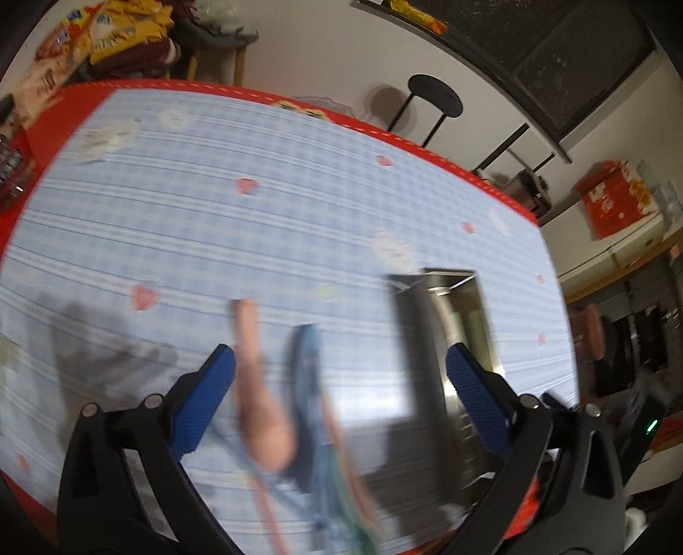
How far is pixel (x=341, y=225) from pixel (x=523, y=281) (centimetres)? A rough figure will do.
=> roughly 40 cm
From the camera, how far is pixel (x=501, y=167) (centimetres)? A rough figure will do.
=> roughly 131 cm
Is the gap between the camera and pixel (x=341, y=225) smaller than 20 cm?
=> no
the depth at pixel (x=357, y=406) (centimetres)? A rough figure will do.
=> roughly 22 cm
